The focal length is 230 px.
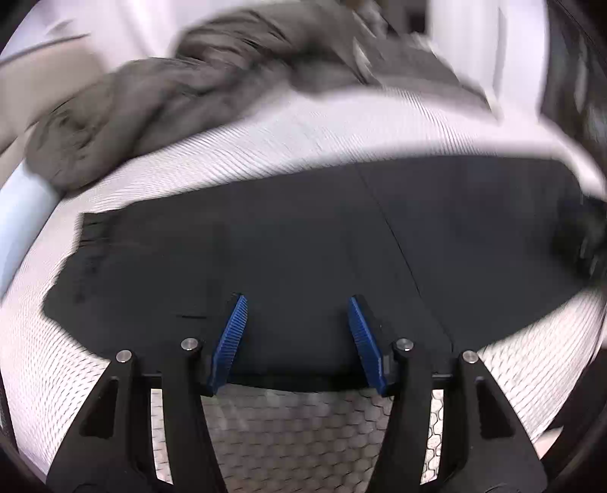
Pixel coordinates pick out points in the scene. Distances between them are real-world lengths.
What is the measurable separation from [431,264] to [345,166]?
16.4cm

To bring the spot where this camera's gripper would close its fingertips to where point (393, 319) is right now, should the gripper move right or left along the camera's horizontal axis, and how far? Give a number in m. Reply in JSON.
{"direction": "right", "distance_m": 0.065}

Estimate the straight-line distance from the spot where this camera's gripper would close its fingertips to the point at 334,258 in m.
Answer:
0.070

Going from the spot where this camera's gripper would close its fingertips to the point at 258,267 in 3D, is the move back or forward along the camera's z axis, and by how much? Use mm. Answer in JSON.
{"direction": "forward", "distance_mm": 60}

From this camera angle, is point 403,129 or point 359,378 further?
point 403,129

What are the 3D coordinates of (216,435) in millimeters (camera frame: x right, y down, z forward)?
(-52, 120, 103)

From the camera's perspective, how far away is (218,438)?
10.2 centimetres

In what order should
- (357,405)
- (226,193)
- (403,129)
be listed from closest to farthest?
(357,405), (226,193), (403,129)

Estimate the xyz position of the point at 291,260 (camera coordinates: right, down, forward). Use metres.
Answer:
(-0.006, 0.014, 0.192)

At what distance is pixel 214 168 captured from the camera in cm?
31.2

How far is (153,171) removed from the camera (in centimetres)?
33.0

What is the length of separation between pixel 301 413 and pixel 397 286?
0.113m

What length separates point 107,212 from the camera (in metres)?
0.268

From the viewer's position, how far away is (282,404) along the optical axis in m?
0.119

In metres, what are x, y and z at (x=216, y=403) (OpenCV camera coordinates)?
(-0.053, 0.103, 0.119)

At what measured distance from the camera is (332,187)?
253 mm

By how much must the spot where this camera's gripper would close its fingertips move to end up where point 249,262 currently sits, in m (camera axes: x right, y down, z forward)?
(-0.041, -0.019, 0.063)

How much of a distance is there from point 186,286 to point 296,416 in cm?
13.3

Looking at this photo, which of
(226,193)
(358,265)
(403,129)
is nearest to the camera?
(358,265)

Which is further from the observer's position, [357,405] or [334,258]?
[334,258]

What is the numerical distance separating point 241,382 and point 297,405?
0.127 ft

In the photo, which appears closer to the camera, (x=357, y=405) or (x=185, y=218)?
(x=357, y=405)

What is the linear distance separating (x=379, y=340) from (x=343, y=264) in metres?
0.107

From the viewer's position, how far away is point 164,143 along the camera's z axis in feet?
1.264

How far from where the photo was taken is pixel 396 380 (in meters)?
0.060

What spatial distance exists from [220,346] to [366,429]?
0.341 feet

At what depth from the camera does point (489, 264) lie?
0.163 meters
